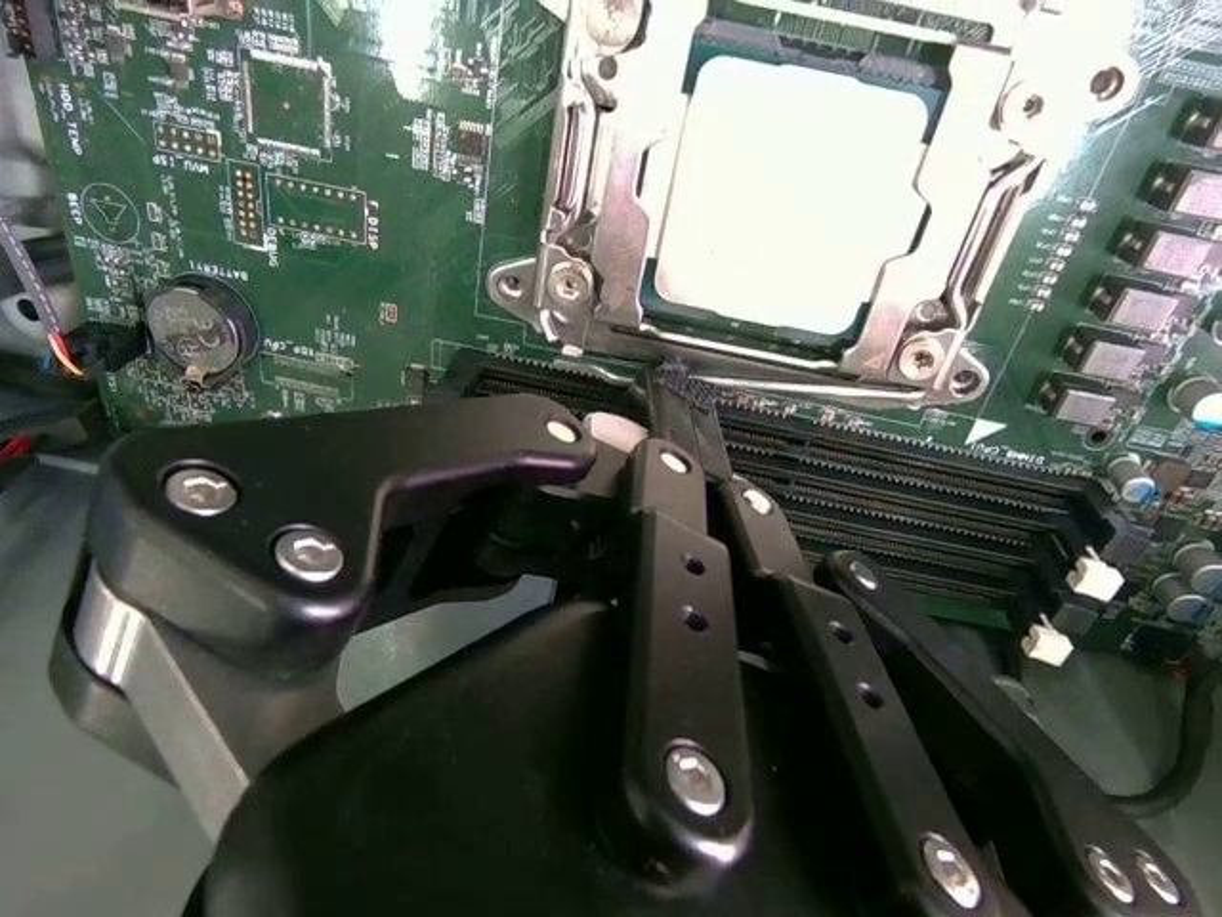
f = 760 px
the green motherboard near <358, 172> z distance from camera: 14 cm.
